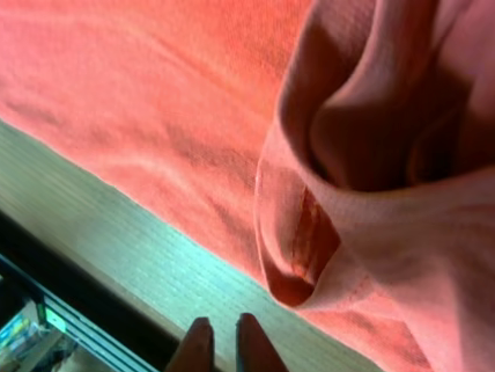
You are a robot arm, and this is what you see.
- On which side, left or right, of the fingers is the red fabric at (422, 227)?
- Right.
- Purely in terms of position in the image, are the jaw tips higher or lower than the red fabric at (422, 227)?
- Lower.
